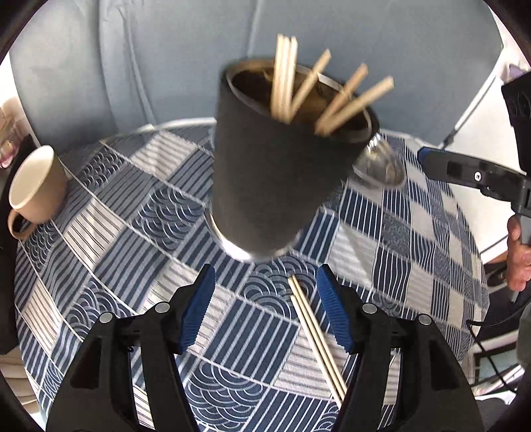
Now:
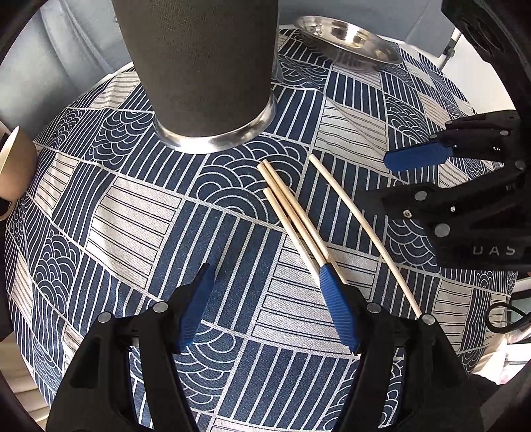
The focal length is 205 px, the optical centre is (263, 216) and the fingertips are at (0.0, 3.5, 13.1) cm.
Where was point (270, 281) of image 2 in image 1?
[288, 355]
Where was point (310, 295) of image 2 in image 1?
[311, 364]
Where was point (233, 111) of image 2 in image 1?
[279, 232]
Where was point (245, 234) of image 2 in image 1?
[275, 326]
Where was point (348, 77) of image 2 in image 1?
[358, 195]
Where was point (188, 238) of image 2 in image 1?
[237, 325]
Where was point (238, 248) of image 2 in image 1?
[270, 334]
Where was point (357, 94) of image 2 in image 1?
[362, 213]
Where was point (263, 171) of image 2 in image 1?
[291, 283]
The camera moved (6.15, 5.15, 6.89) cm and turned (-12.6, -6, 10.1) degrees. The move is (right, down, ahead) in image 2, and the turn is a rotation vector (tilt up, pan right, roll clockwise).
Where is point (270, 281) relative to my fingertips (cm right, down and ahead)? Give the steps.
Match in image 1: (288, 355)
Lens distortion: too large to triangulate
Estimated depth ≈ 12.7 cm
Right of the camera ≈ 0.5 cm
Down from the camera ≈ 4.2 cm
Offset = (right, down, depth) - fingertips = (0.5, 4.2, 12.7) - (0.0, 3.5, 13.1) = (0.5, 0.7, -0.4) cm
Would closing now pinch that exact spot? yes
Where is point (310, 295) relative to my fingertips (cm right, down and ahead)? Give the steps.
Match in image 1: (311, 364)
Lens distortion: too large to triangulate
Estimated depth ≈ 12.5 cm
Right of the camera ≈ 3.1 cm
Down from the camera ≈ 5.2 cm
Offset = (right, down, depth) - fingertips = (3.1, 5.2, 12.5) - (0.0, 3.5, 13.1) = (3.1, 1.7, -0.6) cm
Would closing now pinch that exact spot? maybe
